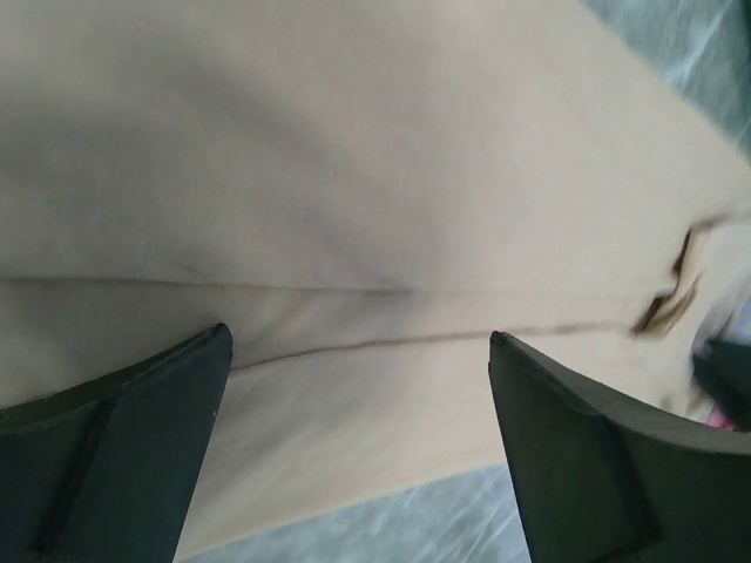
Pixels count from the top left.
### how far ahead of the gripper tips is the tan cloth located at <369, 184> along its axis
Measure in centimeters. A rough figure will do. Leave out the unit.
5

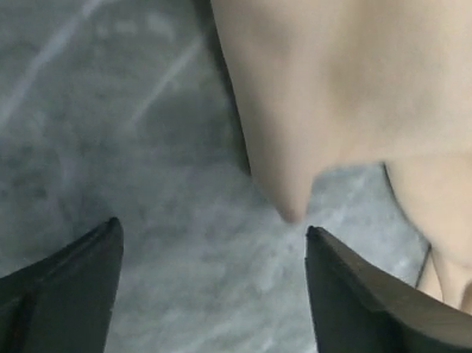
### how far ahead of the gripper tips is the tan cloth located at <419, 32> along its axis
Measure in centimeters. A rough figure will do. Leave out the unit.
4

